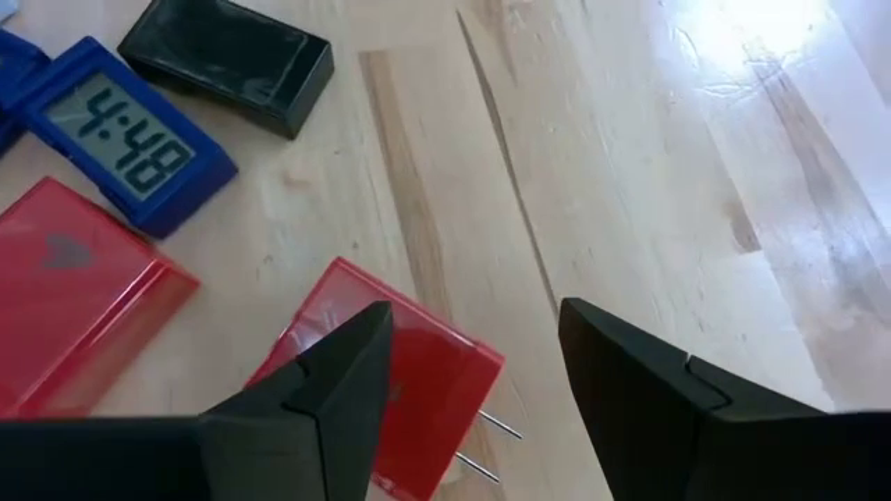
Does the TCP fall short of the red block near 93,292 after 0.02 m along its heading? no
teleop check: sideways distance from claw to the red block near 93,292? left by 0.101 m
